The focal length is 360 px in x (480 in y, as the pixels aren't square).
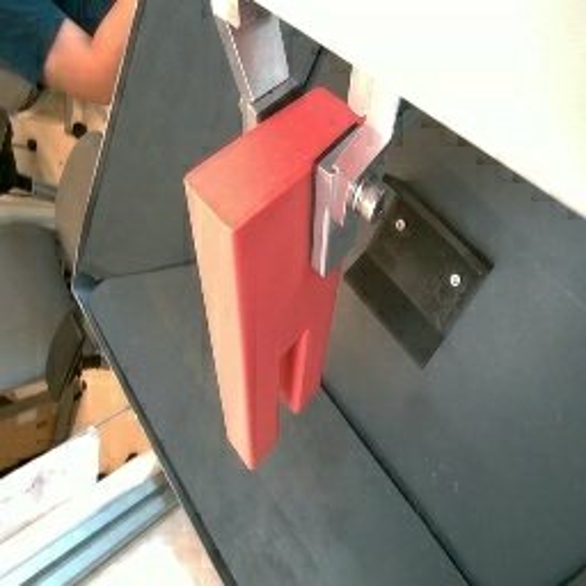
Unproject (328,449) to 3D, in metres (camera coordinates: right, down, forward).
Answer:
(0.055, 0.153, 0.462)

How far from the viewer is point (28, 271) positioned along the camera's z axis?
46.27 inches

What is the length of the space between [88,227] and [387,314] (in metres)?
0.443

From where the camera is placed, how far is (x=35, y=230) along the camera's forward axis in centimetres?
125.6

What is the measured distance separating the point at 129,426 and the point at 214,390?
1.767m

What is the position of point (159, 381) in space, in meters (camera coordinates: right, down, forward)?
(-0.180, 0.094, 0.505)

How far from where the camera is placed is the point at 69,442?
404 mm

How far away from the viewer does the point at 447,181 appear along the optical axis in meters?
0.392

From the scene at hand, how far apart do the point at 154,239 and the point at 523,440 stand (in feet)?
1.698

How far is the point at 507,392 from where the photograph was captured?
37.8 cm

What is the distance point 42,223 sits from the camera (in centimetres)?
127.8

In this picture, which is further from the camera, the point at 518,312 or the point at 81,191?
the point at 81,191

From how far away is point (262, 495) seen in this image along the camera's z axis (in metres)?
0.447

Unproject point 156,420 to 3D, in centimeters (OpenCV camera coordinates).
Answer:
(-17.7, 13.0, 48.6)

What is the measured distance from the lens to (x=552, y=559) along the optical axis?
0.367 meters

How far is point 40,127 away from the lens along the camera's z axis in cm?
217.0

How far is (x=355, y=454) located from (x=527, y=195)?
294 mm

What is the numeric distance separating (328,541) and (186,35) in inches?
19.50

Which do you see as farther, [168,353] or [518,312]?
[168,353]

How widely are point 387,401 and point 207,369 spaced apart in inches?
9.79

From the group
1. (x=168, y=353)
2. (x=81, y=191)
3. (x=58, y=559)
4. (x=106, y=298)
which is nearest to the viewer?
(x=58, y=559)

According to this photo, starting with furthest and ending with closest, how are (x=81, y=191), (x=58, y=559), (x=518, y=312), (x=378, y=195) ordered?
1. (x=81, y=191)
2. (x=58, y=559)
3. (x=518, y=312)
4. (x=378, y=195)
